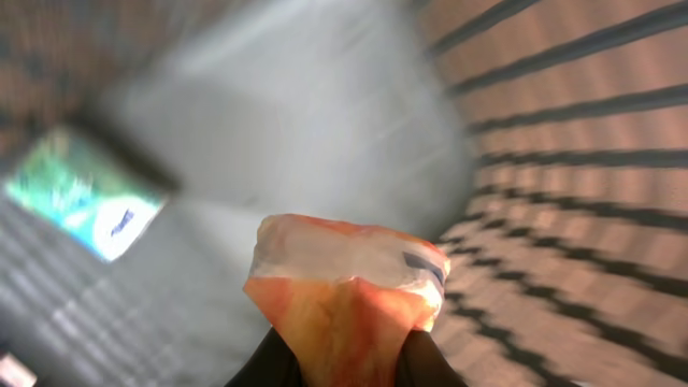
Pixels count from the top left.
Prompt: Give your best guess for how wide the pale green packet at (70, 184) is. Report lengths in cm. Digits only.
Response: 5.3

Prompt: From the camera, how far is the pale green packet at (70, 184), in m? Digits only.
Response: 0.212

